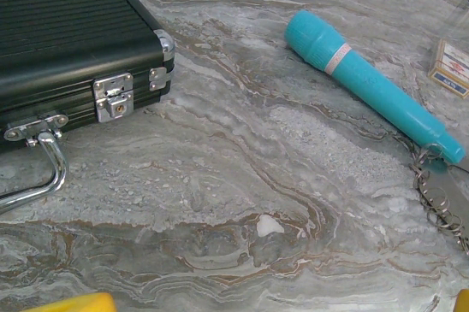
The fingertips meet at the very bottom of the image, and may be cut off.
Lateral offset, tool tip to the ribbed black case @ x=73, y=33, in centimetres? 13.3 cm left, approximately.
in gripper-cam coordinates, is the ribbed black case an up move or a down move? I'd say up.
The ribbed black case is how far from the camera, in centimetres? I'd say 21.0 cm.
